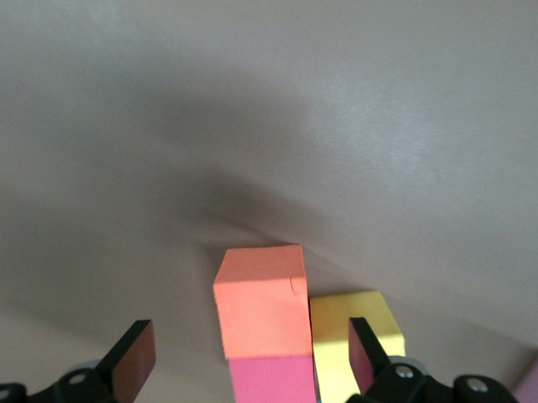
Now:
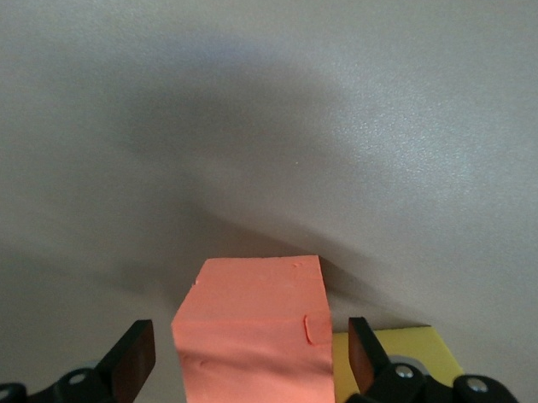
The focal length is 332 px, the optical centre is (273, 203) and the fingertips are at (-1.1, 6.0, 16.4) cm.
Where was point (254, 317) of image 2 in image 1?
[259, 276]
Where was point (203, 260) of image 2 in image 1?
[225, 250]
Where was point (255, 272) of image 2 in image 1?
[261, 255]
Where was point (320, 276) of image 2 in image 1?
[301, 256]
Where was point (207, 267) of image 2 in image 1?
[229, 254]
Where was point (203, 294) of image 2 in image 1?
[229, 268]
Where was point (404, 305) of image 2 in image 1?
[355, 273]
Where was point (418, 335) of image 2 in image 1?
[368, 299]
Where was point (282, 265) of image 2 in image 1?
[277, 251]
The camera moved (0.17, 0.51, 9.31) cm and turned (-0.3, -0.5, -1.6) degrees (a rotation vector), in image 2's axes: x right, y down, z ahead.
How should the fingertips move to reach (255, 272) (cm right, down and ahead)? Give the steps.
Match in image 1: (261, 255)
Lens distortion: small
Corrected for the turn = (261, 255) rotated by (0.3, 0.5, 1.6) degrees = (262, 253)
Shift in y = 253 − 272 = -19 px
Pixels from centre = 253 − 203 = 50 px
Depth = (focal length × move down − pixels from centre × move ahead) / shift = (332 × 0.51 − 50 × 9.31) / (-19) = (169.32 − 465.5) / (-19) = -296.18 / (-19) = 15.6 cm
Right of the camera = (x − centre x) × depth / focal length = (255 − 273) × 15.6 / 332 = -0.8 cm
Down from the camera = (y − centre y) × depth / focal length = (272 − 203) × 15.6 / 332 = 3.2 cm
From the fingertips = (right, down, depth) − fingertips = (-0.8, 3.2, 15.6) − (-1.1, 6.0, 16.4) = (0.3, -2.8, -0.8) cm
Between the fingers? no
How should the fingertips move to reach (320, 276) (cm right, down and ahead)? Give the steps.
Match in image 1: (301, 256)
Lens distortion: small
Corrected for the turn = (301, 256) rotated by (0.3, 0.5, 1.6) degrees = (302, 255)
Shift in y = 255 − 276 = -21 px
Pixels from centre = 255 − 203 = 52 px
Depth = (focal length × move down − pixels from centre × move ahead) / shift = (332 × 0.51 − 52 × 9.31) / (-21) = (169.32 − 484.12) / (-21) = -314.8 / (-21) = 15.0 cm
Right of the camera = (x − centre x) × depth / focal length = (320 − 273) × 15.0 / 332 = 2.1 cm
Down from the camera = (y − centre y) × depth / focal length = (276 − 203) × 15.0 / 332 = 3.3 cm
From the fingertips = (right, down, depth) − fingertips = (2.1, 3.3, 15.0) − (-1.1, 6.0, 16.4) = (3.2, -2.7, -1.4) cm
Between the fingers? no
